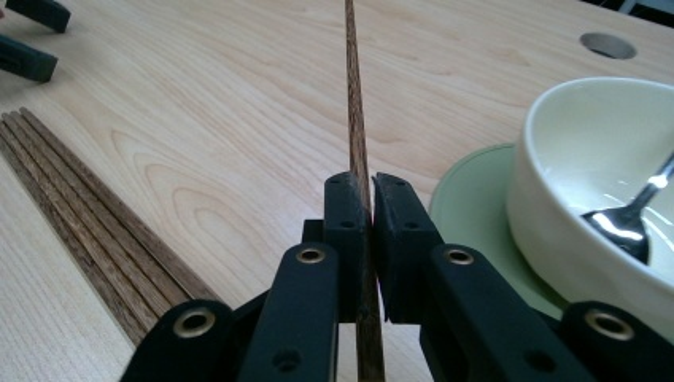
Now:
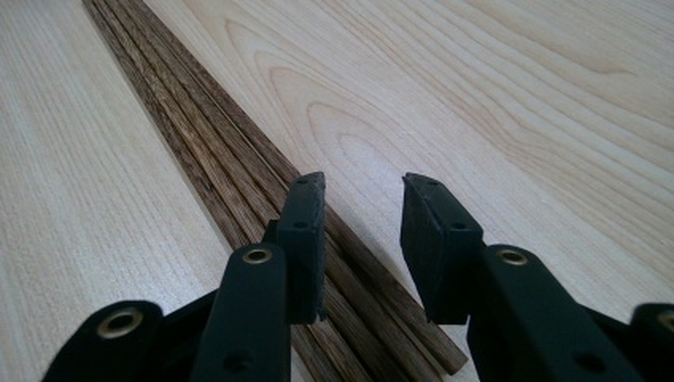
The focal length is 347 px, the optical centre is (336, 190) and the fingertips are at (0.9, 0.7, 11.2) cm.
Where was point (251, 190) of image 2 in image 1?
[123, 260]
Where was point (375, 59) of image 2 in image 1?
[227, 150]
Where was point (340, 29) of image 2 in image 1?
[202, 129]
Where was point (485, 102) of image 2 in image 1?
[303, 173]
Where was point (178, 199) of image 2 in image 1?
[67, 276]
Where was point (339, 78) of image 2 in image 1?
[198, 168]
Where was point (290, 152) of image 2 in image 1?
[158, 228]
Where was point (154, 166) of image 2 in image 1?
[47, 253]
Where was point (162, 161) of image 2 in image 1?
[54, 248]
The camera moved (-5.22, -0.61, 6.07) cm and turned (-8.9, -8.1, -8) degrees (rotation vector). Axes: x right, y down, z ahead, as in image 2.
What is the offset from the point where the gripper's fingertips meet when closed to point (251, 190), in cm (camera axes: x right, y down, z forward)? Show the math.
In image 1: (123, 260)
Lens distortion: small
Without the rotation = (123, 260) rotated by (8.9, 8.1, 8) degrees = (184, 178)
Shift in x = 184 - 251 = -67 px
Pixels from centre = 184 - 336 = -152 px
Depth = (focal length * move right - pixels from centre * move ahead) / shift = (347 * (-5.22) - (-152) * 6.07) / (-67) = (-1811.34 - (-922.64)) / (-67) = -888.7 / (-67) = 13.3 cm
Right of the camera = (x - centre x) * depth / focal length = (251 - 336) * 13.3 / 347 = -3.3 cm
Down from the camera = (y - centre y) * depth / focal length = (190 - 190) * 13.3 / 347 = 0.0 cm
From the fingertips = (right, down, depth) - fingertips = (-3.3, 0.0, 13.3) - (0.9, 0.7, 11.2) = (-4.2, -0.7, 2.1) cm
Between the fingers? no
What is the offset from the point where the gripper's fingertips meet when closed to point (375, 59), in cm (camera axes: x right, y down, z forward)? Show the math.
In image 1: (227, 150)
Lens distortion: small
Without the rotation = (227, 150) rotated by (8.9, 8.1, 8) degrees = (286, 85)
Shift in x = 286 - 375 = -89 px
Pixels from centre = 286 - 336 = -50 px
Depth = (focal length * move right - pixels from centre * move ahead) / shift = (347 * (-5.22) - (-50) * 6.07) / (-89) = (-1811.34 - (-303.5)) / (-89) = -1507.84 / (-89) = 16.9 cm
Right of the camera = (x - centre x) * depth / focal length = (375 - 336) * 16.9 / 347 = 1.9 cm
Down from the camera = (y - centre y) * depth / focal length = (59 - 190) * 16.9 / 347 = -6.4 cm
From the fingertips = (right, down, depth) - fingertips = (1.9, -6.4, 16.9) - (0.9, 0.7, 11.2) = (1.0, -7.1, 5.7) cm
Between the fingers? no
